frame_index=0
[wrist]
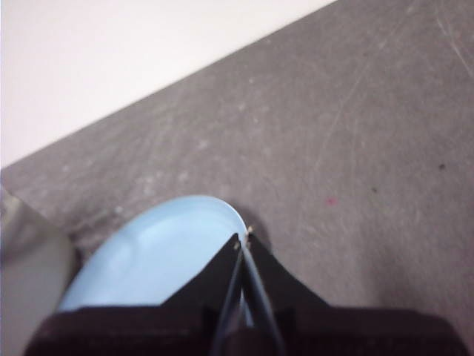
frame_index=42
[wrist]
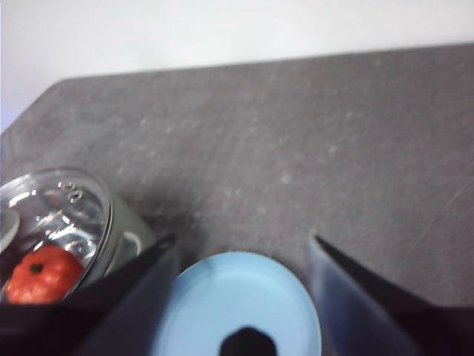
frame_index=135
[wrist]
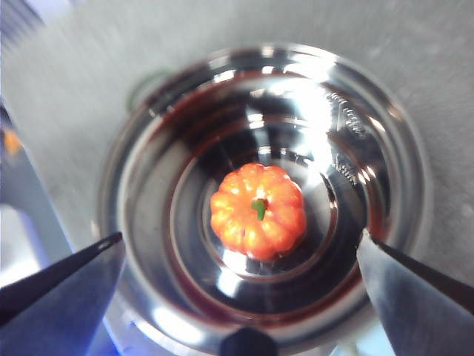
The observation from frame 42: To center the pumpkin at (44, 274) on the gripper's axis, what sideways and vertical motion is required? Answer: 8.6 in to the left and 6.4 in down.
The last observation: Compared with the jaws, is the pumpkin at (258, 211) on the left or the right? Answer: For the pumpkin at (258, 211), it's right.
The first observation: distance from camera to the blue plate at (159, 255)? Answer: About 13.5 in.
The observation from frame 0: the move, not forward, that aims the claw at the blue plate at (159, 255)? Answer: About 3.3 in to the left and 5.0 in down.
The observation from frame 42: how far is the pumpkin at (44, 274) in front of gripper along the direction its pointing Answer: 7.5 in more.
